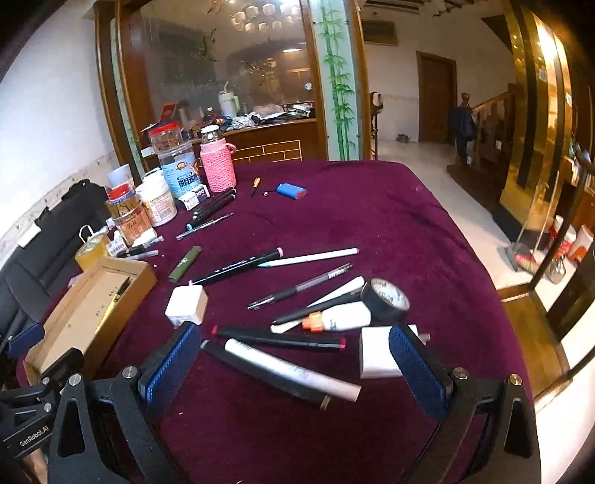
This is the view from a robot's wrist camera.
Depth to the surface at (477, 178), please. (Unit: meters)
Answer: The camera is 2.027 meters from the surface at (477, 178).
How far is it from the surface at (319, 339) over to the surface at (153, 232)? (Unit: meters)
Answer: Around 0.423 meters, point to point.
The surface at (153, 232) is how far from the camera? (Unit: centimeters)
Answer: The camera is 43.4 centimeters from the surface at (153, 232).
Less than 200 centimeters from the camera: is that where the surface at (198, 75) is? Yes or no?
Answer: yes
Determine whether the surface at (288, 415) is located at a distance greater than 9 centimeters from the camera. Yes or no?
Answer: yes
